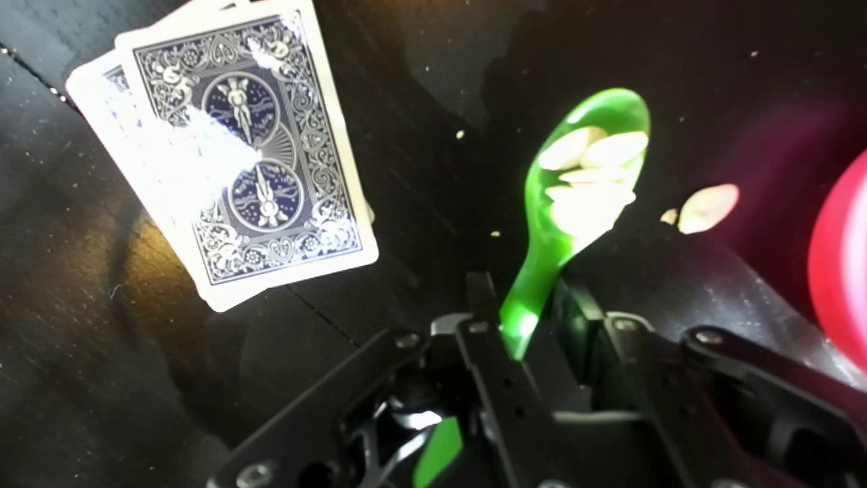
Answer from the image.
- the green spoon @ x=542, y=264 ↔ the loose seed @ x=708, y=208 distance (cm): 6
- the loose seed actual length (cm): 2
